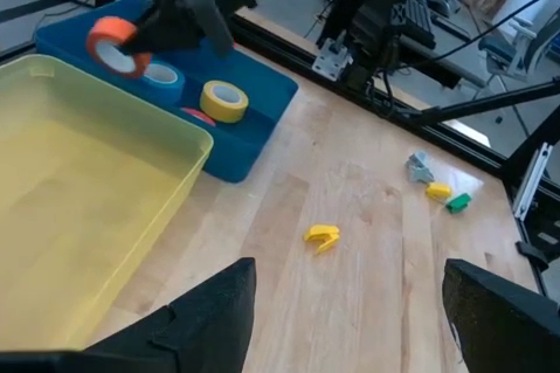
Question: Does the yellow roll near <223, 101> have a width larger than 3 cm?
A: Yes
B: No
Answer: A

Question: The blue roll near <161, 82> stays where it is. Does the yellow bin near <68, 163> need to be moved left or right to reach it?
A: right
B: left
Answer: A

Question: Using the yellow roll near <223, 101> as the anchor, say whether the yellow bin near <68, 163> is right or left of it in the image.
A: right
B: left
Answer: B

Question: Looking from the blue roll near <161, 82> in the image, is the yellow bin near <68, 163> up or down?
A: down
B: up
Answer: A

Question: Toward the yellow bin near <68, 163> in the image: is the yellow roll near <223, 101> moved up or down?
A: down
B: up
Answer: A

